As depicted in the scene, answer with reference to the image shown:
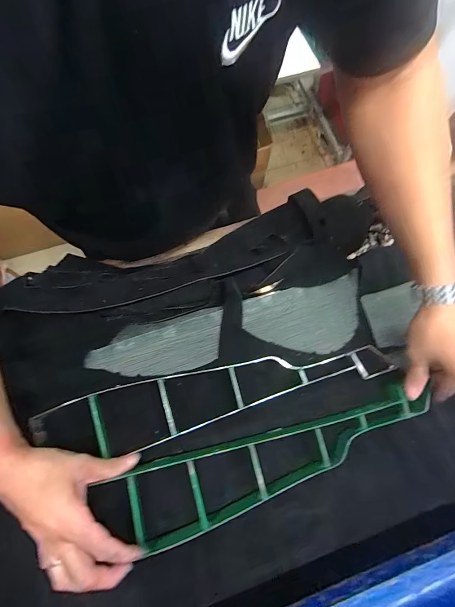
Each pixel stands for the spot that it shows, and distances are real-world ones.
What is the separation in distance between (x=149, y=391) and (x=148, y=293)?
150mm

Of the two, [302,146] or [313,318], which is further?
[302,146]

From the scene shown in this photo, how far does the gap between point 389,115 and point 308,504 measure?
0.465m

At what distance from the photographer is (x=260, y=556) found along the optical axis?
0.377 meters

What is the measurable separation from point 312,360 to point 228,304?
0.153 meters

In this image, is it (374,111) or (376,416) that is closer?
(374,111)

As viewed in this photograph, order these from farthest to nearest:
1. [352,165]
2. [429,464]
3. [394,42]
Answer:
[352,165] → [429,464] → [394,42]

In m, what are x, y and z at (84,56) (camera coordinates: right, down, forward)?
(-0.075, -0.128, 0.158)

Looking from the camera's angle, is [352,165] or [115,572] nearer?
[115,572]

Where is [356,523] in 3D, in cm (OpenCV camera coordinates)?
(16.1, 27.3, 37.7)

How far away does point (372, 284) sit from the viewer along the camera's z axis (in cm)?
49.1

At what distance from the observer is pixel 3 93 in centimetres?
16.6

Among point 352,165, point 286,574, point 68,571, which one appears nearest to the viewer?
point 68,571

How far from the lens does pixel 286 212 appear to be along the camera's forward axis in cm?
49.7

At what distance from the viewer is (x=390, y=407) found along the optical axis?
0.407 meters

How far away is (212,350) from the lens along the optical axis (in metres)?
0.454

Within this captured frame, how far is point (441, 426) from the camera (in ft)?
1.447

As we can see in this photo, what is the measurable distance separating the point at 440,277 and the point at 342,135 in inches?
70.13

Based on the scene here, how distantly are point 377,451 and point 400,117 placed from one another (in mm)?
414

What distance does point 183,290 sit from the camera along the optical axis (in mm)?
485

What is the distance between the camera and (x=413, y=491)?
1.310 feet

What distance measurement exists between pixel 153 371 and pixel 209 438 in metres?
0.123

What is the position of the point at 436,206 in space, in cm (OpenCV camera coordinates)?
(22.2, -10.3, 32.2)
